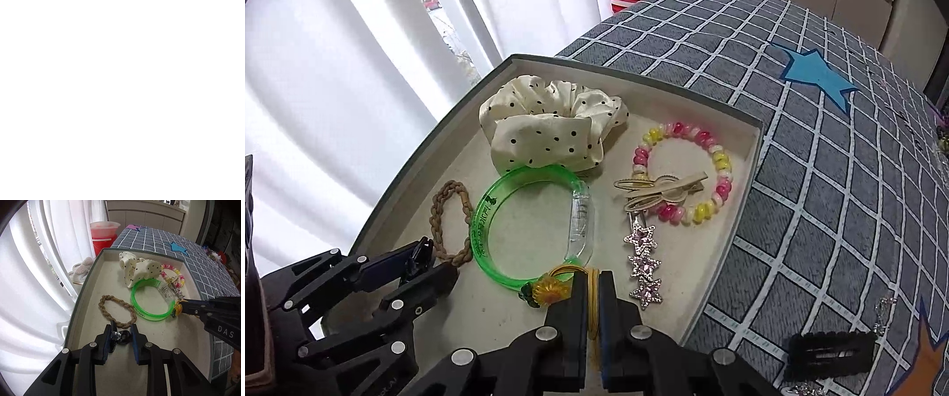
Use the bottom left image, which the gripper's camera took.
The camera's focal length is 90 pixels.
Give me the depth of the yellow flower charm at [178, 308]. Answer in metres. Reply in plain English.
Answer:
The camera sees the yellow flower charm at [178, 308] at a depth of 0.124 m.
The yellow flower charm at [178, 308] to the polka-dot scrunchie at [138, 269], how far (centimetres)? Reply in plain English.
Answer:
The real-world distance between the yellow flower charm at [178, 308] and the polka-dot scrunchie at [138, 269] is approximately 8.5 cm.
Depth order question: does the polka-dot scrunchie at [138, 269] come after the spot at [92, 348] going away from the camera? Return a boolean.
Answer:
true
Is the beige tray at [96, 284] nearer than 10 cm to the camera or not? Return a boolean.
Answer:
false
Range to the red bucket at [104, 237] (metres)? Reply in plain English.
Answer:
The distance from the camera to the red bucket at [104, 237] is 0.822 m.
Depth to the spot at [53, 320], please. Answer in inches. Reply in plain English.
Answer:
The camera sees the spot at [53, 320] at a depth of 19.9 in.
